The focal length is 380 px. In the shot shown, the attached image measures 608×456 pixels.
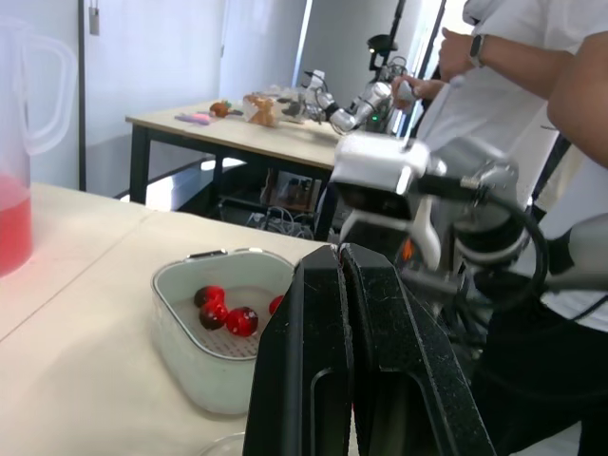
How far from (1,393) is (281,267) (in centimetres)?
26.4

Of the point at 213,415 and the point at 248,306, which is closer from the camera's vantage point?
the point at 213,415

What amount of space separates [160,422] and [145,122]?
109.3cm

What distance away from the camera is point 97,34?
1107 millimetres

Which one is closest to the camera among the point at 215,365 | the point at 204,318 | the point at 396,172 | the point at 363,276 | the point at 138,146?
the point at 363,276

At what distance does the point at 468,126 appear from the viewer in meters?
0.893

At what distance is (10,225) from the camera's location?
0.414 m

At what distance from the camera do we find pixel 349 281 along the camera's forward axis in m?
0.075

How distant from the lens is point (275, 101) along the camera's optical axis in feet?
5.088

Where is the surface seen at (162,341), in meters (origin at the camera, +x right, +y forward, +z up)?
(-0.127, 0.329, -0.099)

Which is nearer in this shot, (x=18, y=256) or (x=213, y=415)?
(x=213, y=415)

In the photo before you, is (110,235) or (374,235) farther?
(110,235)

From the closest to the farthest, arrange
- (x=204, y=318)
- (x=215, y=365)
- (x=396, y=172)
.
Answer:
(x=396, y=172)
(x=215, y=365)
(x=204, y=318)

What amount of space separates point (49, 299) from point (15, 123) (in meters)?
0.195

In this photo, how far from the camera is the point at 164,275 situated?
35.2 cm

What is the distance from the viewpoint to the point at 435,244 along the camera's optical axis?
22.5 centimetres

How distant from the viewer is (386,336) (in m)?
0.061

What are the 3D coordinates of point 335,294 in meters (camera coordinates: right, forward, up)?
(0.006, 0.069, -0.012)

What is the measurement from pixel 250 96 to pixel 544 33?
1.094 m

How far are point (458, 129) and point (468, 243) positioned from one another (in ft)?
2.193

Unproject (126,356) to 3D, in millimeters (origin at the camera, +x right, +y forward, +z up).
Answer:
(-166, 342, -118)

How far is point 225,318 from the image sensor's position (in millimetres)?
369

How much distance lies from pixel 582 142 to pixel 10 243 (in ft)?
2.284
